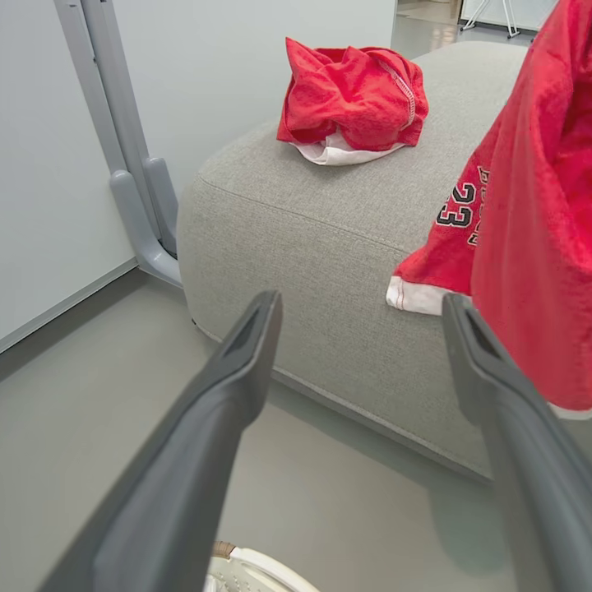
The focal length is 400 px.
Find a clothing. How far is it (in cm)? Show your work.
Location: (354, 101)
Opposite edges: (348, 164), (359, 49)
Size in the image = √((359 − 348)² + (164 − 49)²) = 116 px
Physical size ≈ 12.2 cm
Distance = focal length × physical size / size in the image = 400 × 12.2 / 116 = 42.1 cm
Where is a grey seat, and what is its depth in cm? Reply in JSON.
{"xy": [296, 227], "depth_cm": 39.7}
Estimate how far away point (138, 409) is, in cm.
57.5
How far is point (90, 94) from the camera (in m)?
0.561
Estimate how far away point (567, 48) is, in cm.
19.6
